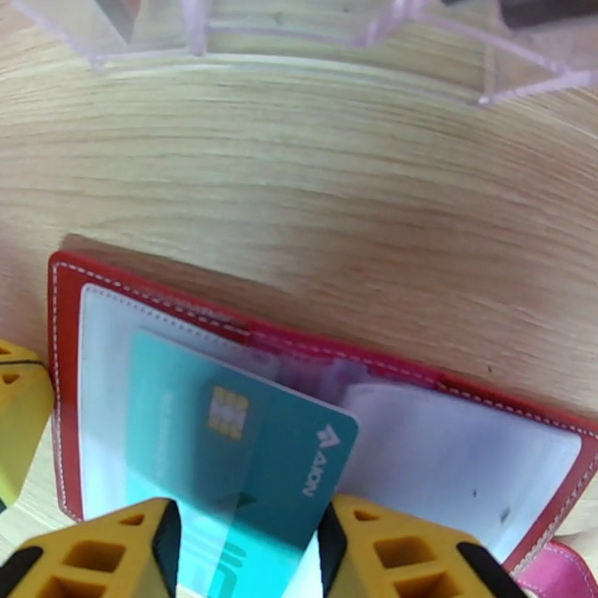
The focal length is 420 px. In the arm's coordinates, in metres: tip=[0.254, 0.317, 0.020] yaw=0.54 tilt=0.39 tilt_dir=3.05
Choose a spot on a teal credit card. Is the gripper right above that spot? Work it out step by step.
Teal credit card: pixel (250, 453)
Spot straight below the gripper: (253, 512)
Error right in the picture ≈ -0.001 m
Error up in the picture ≈ 0.017 m
Picture right, in the arm's axes = (cos(yaw), sin(yaw)) = (cos(0.54), sin(0.54)) = (0.858, 0.514)
Picture up, in the arm's axes = (-sin(yaw), cos(yaw)) = (-0.514, 0.858)
Move = error right × picture right + error up × picture up = -0.001 × (0.858, 0.514) + 0.017 × (-0.514, 0.858) = (-0.010, 0.014) m
Goal = tip + move = (0.254, 0.317) + (-0.010, 0.014) = (0.244, 0.331) m
Distance to move = √((-0.010)² + 0.014²) = 0.017 m
Lined up (within 0.02 m)? 0.017 < 0.02, so yes
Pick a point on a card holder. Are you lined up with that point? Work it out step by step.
Card holder: pixel (491, 463)
Spot straight below the gripper: (253, 512)
Error right in the picture ≈ 0.056 m
Error up in the picture ≈ 0.014 m
Picture right, in the arm's axes = (cos(yaw), sin(yaw)) = (cos(0.54), sin(0.54)) = (0.858, 0.514)
Picture up, in the arm's axes = (-sin(yaw), cos(yaw)) = (-0.514, 0.858)
Move = error right × picture right + error up × picture up = 0.056 × (0.858, 0.514) + 0.014 × (-0.514, 0.858) = (0.041, 0.041) m
Goal = tip + move = (0.254, 0.317) + (0.041, 0.041) = (0.295, 0.358) m
Distance to move = √(0.041² + 0.041²) = 0.058 m
Lined up (within 0.02 m)? 0.058 ≥ 0.02, so no
